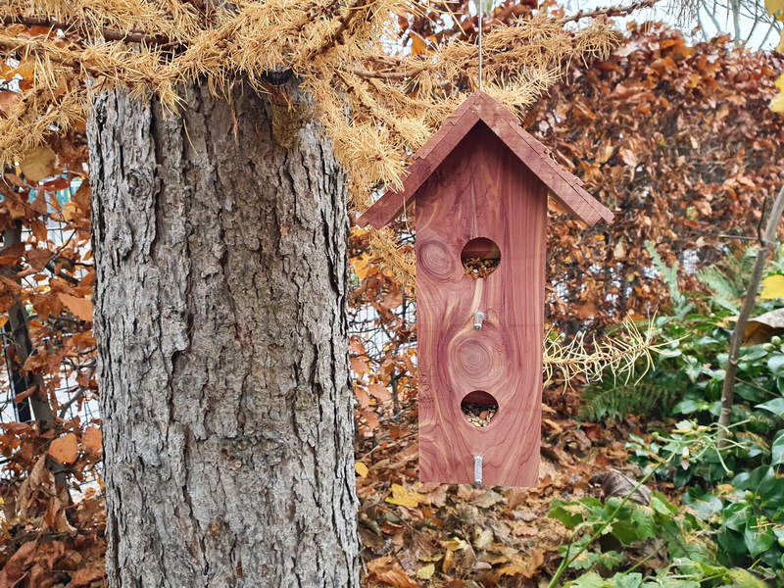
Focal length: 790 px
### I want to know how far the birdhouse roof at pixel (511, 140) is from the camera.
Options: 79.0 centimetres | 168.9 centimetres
79.0 centimetres

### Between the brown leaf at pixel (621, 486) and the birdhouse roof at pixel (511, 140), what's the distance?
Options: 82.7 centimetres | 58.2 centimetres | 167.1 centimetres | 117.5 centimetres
82.7 centimetres

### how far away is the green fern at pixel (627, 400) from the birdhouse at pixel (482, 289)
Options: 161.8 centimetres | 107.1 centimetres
107.1 centimetres

